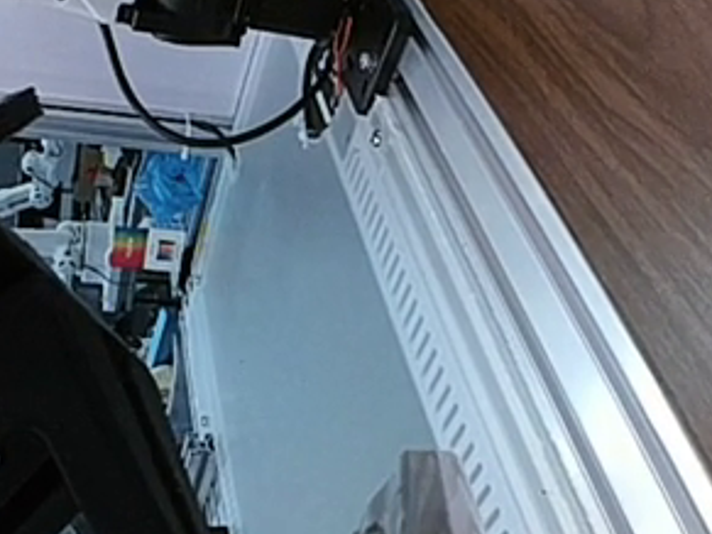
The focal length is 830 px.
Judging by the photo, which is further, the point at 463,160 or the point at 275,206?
the point at 275,206

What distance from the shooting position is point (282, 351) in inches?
23.78

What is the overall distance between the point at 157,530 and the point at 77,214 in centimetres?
132.3

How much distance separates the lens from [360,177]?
49.0 centimetres

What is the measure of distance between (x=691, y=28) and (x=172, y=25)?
312mm

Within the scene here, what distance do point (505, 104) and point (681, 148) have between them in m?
0.116

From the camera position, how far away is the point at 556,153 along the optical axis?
1.029 feet

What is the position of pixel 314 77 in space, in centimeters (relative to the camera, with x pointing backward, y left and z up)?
(-58.0, 3.0, 13.4)

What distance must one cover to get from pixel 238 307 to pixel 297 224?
0.168 meters

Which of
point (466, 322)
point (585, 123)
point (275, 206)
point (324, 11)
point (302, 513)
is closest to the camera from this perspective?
point (585, 123)

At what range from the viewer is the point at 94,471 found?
0.336 ft

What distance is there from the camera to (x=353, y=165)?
1.648ft

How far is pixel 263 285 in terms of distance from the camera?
0.668 metres

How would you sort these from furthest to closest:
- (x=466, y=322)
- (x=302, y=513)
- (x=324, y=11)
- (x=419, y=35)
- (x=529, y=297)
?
(x=302, y=513), (x=324, y=11), (x=419, y=35), (x=466, y=322), (x=529, y=297)

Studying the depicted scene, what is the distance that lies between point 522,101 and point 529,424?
13.2 centimetres

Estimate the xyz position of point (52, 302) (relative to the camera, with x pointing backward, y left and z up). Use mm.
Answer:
(-105, 40, -4)

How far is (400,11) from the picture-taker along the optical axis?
0.448 metres

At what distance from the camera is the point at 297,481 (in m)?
0.559

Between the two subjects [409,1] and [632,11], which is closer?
[632,11]

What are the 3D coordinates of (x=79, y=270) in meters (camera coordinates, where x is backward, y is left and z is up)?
(-1.396, 0.482, -0.004)

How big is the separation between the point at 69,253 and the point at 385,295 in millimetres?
1063

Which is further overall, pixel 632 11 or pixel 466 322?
pixel 466 322

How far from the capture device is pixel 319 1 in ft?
1.647
